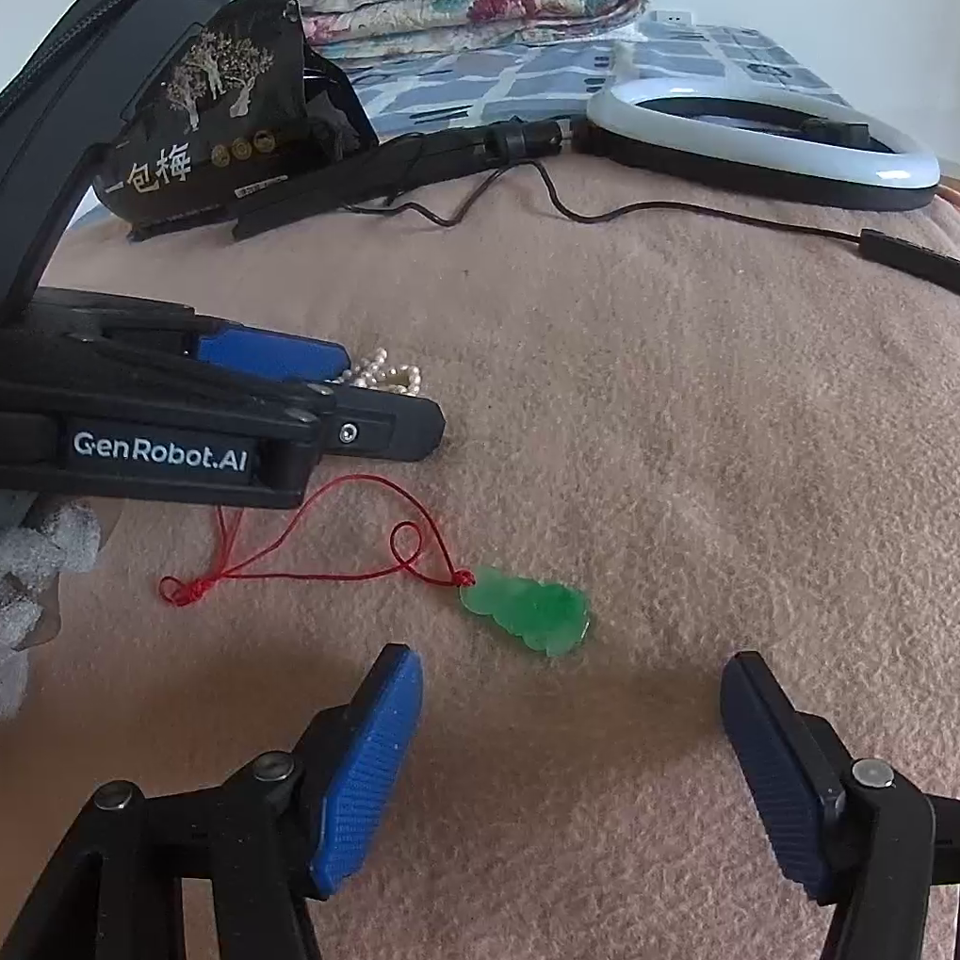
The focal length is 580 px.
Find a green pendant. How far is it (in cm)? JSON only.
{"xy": [547, 614], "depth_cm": 13.4}
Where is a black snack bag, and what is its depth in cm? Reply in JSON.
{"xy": [249, 108], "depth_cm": 25.7}
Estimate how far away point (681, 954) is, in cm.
8.6
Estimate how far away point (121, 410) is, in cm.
7.6
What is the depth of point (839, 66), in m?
0.993
